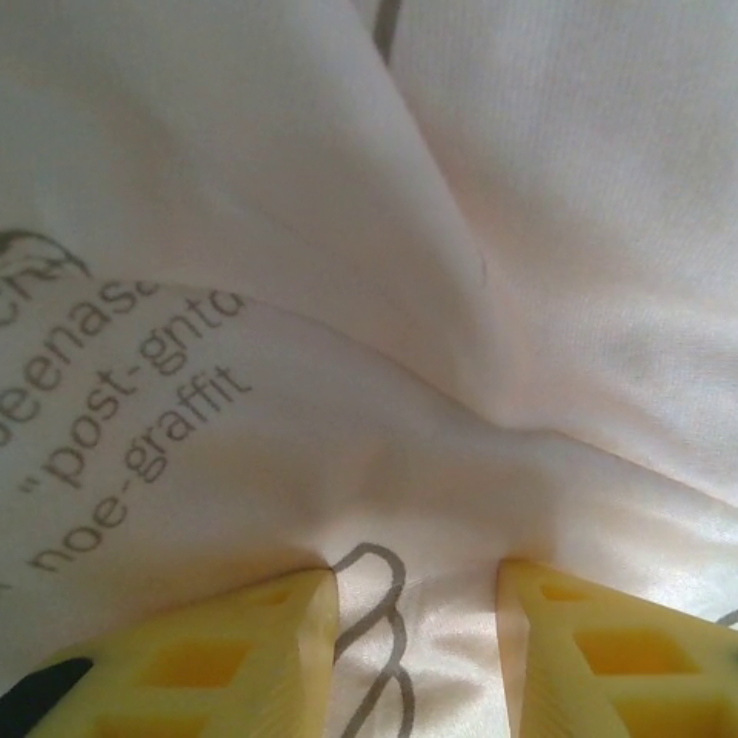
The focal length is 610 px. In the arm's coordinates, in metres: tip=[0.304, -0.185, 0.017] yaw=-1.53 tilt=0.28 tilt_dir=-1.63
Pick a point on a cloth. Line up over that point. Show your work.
Cloth: pixel (409, 292)
Going straight down, the gripper lands at: (404, 583)
Gap right in the image: about 0.002 m
Gap up in the image: about 0.047 m
Image right, in the arm's axes = (cos(yaw), sin(yaw)) = (cos(-1.53), sin(-1.53)) = (0.041, -0.999)
Image up, in the arm's axes = (-sin(yaw), cos(yaw)) = (0.999, 0.041)
Move = gap right * image right + gap up * image up = 0.002 * (0.041, -0.999) + 0.047 * (0.999, 0.041) = (0.047, 0.000) m
New position = tip + move = (0.304, -0.185) + (0.047, 0.000) = (0.351, -0.185) m
Length of the move = sqrt(0.047^2 + 0.000^2) = 0.047 m
Lined up before the move (within 0.02 m)? 0.047 >= 0.02, so no
